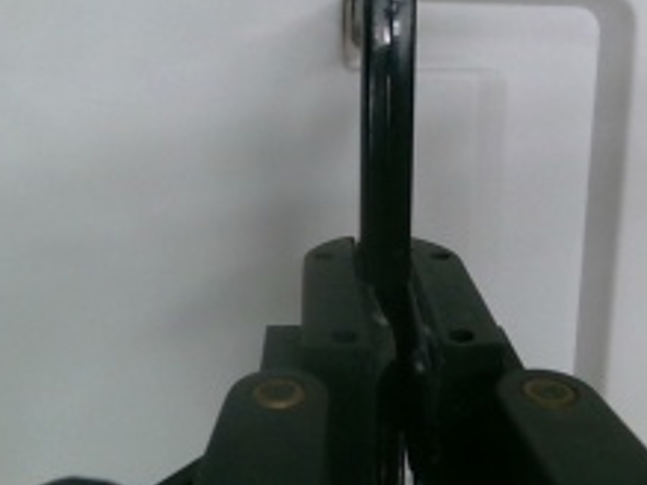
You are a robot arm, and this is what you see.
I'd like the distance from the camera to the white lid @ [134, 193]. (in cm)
18.5 cm
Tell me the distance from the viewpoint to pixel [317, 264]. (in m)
0.107 m
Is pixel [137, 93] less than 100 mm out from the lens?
no
